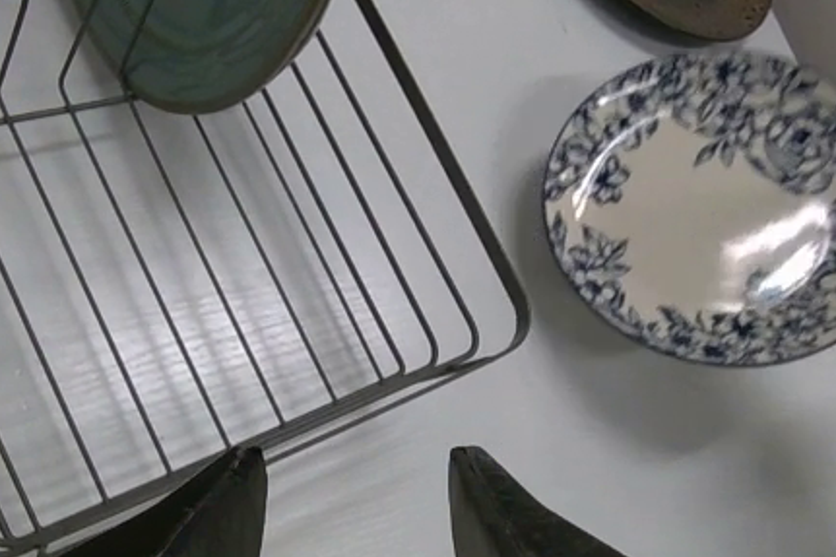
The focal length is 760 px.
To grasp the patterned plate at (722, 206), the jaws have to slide right.
